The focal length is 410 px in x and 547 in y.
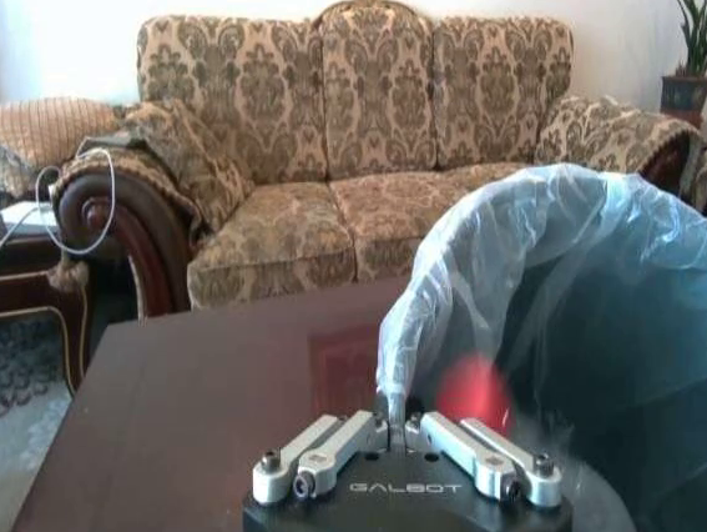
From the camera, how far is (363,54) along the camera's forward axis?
182.0 cm

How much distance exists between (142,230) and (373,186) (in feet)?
2.847

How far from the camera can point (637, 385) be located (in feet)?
0.934

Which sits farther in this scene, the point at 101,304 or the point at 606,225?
the point at 101,304

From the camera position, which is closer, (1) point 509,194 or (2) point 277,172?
(1) point 509,194

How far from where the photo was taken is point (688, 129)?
4.936 ft

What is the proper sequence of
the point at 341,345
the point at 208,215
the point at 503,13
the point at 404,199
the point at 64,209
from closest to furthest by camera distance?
the point at 341,345, the point at 64,209, the point at 208,215, the point at 404,199, the point at 503,13

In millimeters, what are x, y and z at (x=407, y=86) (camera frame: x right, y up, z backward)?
(249, 623, -1875)

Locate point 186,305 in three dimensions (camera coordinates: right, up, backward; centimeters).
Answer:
(-53.3, -9.4, -131.8)

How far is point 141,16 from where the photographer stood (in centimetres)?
184.4

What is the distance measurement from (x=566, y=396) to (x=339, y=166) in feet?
5.276

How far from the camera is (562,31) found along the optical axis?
6.491 feet

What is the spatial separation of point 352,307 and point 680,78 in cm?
251.3

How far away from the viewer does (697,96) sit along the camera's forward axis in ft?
7.455

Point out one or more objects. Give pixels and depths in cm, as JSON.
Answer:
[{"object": "bag", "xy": [473, 391], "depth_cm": 25.8}]

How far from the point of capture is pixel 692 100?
2.284m

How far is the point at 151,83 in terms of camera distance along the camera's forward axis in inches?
64.93

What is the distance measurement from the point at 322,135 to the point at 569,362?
1.626 metres
